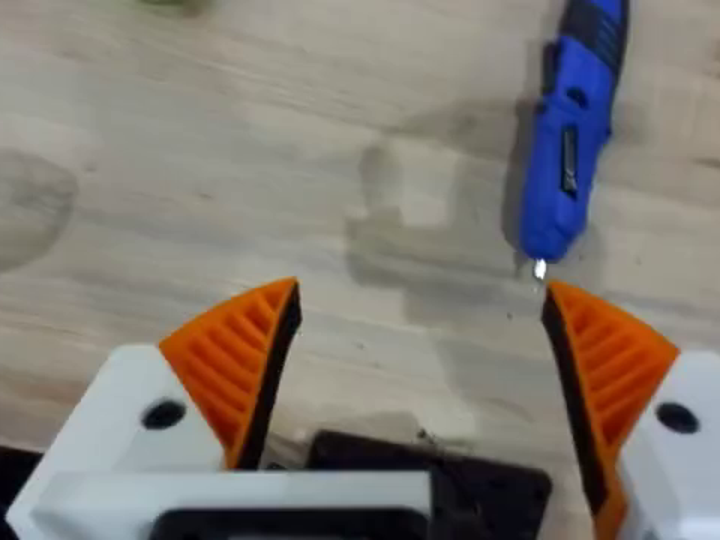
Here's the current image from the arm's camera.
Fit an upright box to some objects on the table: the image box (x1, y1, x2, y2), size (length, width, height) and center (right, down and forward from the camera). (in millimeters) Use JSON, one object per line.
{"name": "black plastic part", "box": [542, 42, 561, 96], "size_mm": [35, 7, 23], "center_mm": [132, -142, 374]}

